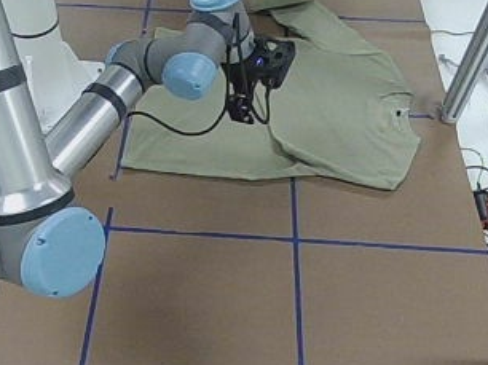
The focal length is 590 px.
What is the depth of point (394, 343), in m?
1.100
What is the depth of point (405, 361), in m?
1.084
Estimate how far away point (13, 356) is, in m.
1.084
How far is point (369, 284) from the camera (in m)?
1.179
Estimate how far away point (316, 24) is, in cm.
167.6
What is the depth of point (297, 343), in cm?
110.0
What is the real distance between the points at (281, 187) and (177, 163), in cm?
24.1
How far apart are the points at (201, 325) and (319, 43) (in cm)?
92.8
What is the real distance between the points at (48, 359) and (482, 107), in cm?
133.6
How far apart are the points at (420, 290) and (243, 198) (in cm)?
41.2
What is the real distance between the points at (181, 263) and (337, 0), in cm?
104.5
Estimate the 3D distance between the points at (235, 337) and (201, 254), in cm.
20.0
